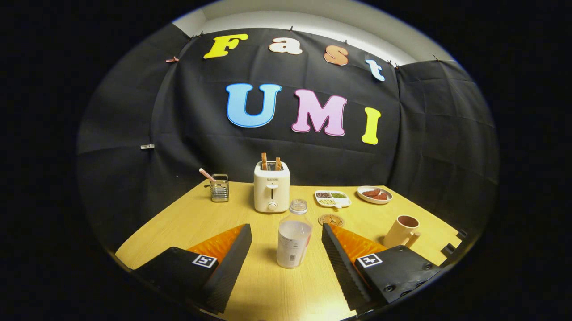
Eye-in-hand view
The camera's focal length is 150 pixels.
Prompt: Depth-wise, how much farther is pixel (348, 121) than the small round plate at (374, 195)?
Options: 15.1 cm | 23.8 cm
Response: 23.8 cm

Prompt: Pixel (333, 139) or the counter at (187, 222), farther from camera?
Options: pixel (333, 139) | the counter at (187, 222)
Response: pixel (333, 139)

Prompt: what's the real distance the counter at (187, 222) to the small round plate at (374, 195)
Options: 44.2 cm | 13.6 cm | 79.7 cm | 24.5 cm
Response: 79.7 cm

